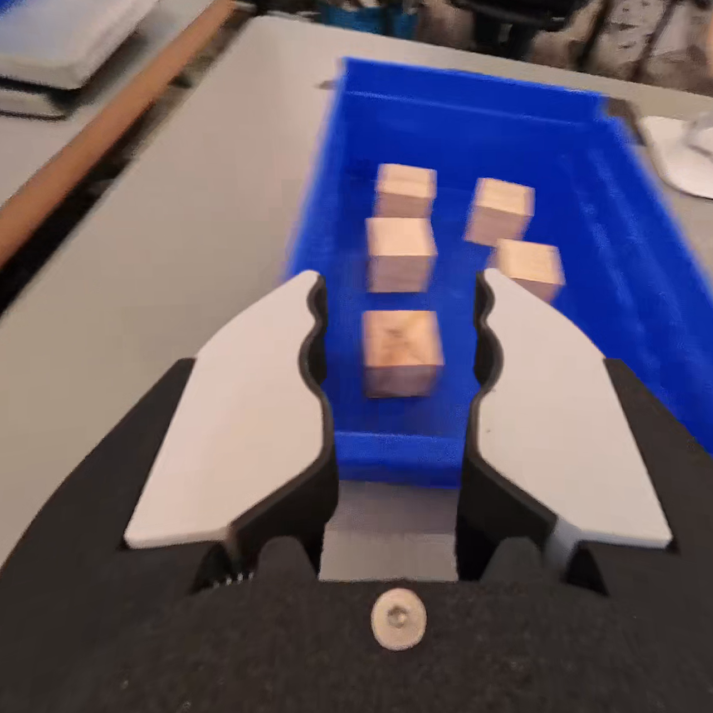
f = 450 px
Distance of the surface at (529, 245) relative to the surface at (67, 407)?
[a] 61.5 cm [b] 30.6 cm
[b] 30.6 cm
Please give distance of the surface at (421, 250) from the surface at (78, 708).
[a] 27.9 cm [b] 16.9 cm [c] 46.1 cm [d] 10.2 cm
[a] 27.9 cm
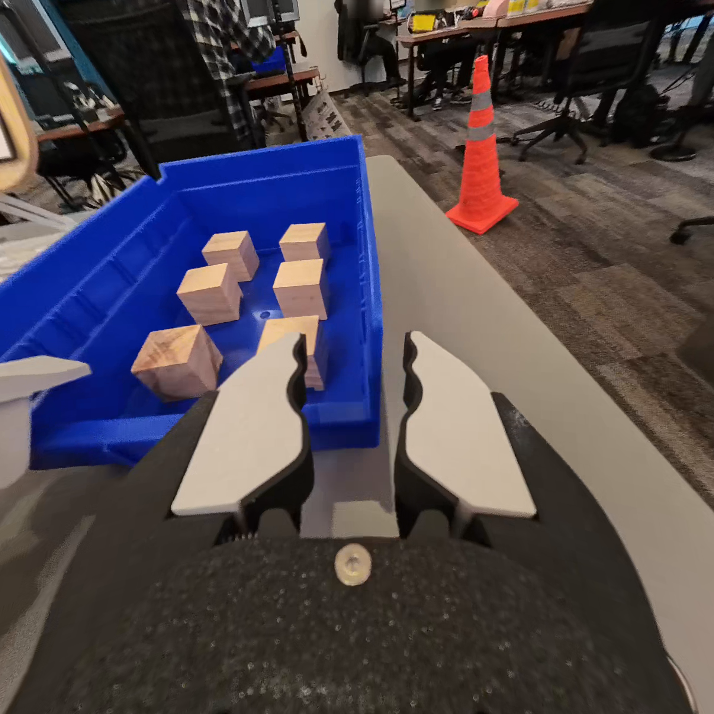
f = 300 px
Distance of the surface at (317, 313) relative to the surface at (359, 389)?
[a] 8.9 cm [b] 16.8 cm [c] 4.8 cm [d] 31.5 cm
[a] 8.9 cm
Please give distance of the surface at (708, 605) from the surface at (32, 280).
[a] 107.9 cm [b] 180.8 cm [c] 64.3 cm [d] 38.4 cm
[d] 38.4 cm
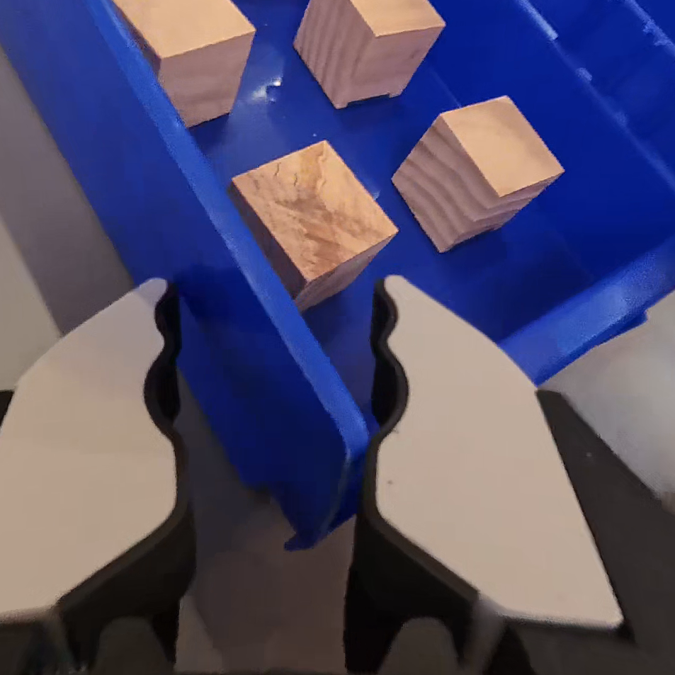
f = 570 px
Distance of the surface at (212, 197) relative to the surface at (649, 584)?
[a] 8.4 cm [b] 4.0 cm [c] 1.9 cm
[a] 8.4 cm
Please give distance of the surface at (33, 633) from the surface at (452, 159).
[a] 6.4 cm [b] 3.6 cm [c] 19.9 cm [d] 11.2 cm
[c] 19.9 cm
